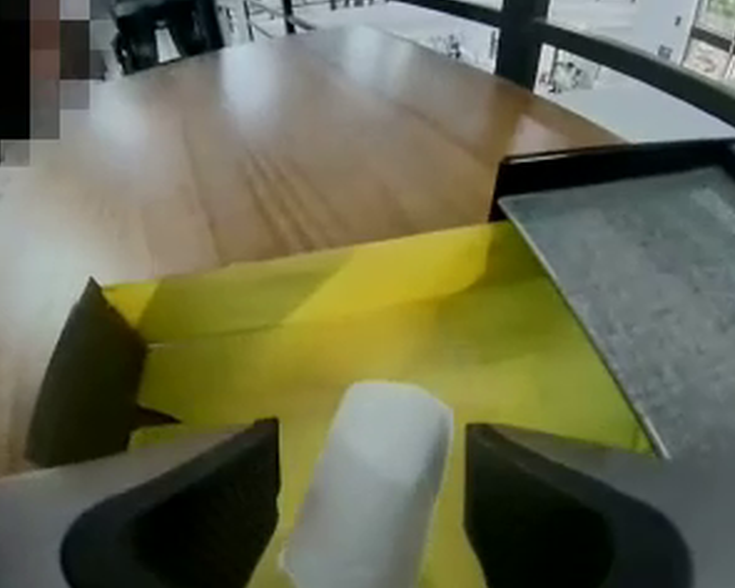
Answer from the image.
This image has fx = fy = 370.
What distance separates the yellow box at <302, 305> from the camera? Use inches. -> roughly 6.8 in
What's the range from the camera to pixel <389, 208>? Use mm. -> roughly 250 mm
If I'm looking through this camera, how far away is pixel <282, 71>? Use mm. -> roughly 467 mm
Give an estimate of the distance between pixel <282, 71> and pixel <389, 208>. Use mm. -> roughly 360 mm
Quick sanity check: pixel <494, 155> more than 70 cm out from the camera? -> no
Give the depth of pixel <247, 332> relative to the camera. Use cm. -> roughly 17.8 cm
